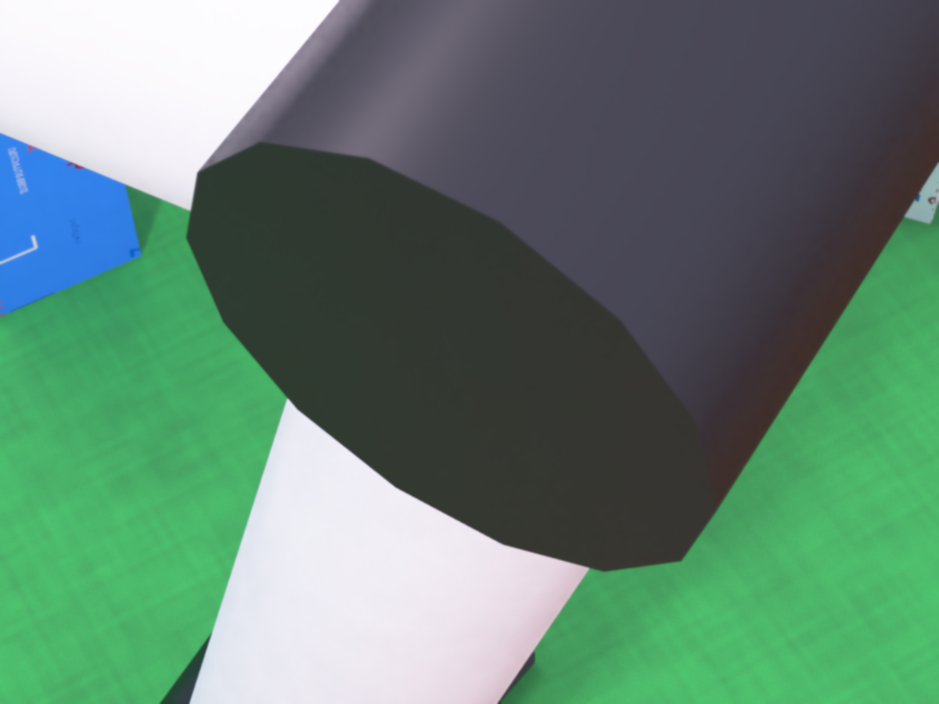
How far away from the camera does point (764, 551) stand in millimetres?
1022

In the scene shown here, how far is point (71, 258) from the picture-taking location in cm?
108.4

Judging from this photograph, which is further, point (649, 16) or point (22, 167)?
point (22, 167)

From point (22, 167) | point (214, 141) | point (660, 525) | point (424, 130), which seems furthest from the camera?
point (22, 167)

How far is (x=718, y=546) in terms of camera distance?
3.358 feet

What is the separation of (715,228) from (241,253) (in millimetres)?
87

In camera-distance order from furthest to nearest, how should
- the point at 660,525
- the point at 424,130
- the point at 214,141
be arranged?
1. the point at 214,141
2. the point at 660,525
3. the point at 424,130

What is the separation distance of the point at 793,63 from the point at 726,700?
0.603 metres

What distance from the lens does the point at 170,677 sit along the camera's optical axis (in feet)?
3.274

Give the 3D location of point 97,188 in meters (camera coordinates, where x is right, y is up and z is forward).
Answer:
(-0.154, 0.067, 1.056)

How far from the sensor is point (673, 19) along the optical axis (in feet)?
1.337

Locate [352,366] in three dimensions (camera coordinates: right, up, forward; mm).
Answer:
(-21, -3, 450)

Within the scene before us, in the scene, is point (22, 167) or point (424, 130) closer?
point (424, 130)

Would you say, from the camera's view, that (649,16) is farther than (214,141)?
No

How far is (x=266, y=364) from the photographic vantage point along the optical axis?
469 millimetres

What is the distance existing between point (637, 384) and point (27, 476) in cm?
68.3

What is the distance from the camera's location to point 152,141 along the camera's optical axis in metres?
0.488

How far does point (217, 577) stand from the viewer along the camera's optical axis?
40.20 inches

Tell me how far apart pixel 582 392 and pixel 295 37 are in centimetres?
8.9

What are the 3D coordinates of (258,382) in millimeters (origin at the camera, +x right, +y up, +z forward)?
(-88, -13, 1070)

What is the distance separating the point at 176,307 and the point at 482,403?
2.203 ft

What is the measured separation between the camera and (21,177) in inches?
40.42
